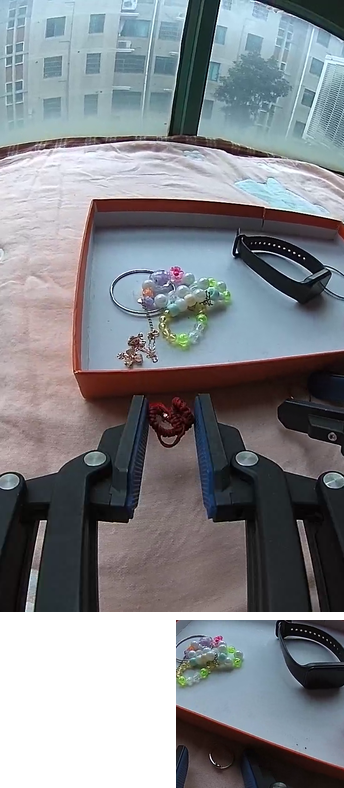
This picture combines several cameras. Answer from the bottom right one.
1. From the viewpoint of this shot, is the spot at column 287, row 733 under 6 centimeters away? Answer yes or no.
no
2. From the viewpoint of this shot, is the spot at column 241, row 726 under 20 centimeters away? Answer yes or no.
yes
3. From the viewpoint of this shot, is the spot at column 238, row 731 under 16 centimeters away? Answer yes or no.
yes
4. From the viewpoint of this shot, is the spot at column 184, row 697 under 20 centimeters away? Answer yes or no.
yes
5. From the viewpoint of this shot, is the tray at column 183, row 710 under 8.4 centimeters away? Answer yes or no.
no
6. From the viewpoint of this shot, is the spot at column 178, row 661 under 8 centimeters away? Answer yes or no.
no
